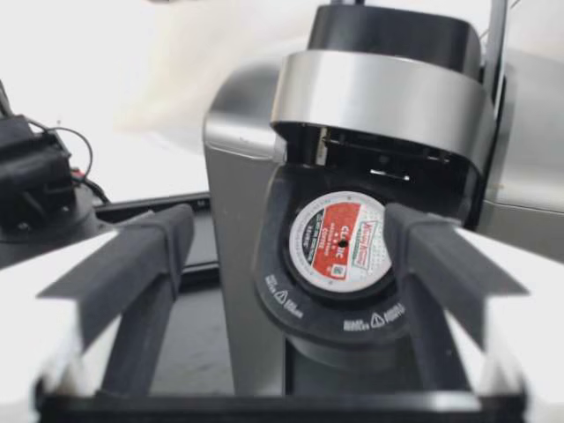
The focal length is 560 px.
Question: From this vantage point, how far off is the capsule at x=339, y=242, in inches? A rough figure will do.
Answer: Approx. 11 inches.

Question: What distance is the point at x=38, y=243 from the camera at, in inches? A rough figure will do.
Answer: Approx. 22 inches.

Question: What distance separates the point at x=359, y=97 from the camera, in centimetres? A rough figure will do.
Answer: Approx. 23 centimetres.

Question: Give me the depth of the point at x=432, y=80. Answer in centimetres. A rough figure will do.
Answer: Approx. 23 centimetres.

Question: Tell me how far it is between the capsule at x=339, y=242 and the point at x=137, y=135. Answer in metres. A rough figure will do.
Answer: Approx. 0.77 metres.

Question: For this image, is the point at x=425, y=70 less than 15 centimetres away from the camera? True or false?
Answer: False.

